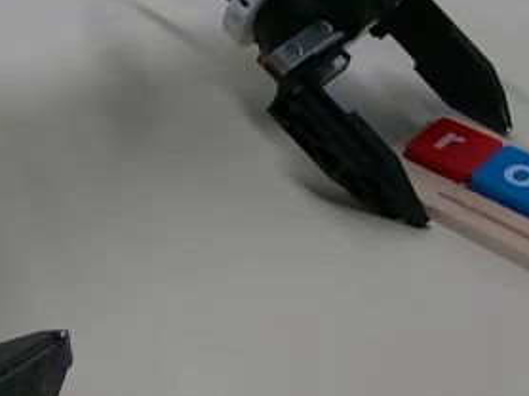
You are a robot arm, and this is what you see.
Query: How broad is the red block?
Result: 2.9 cm
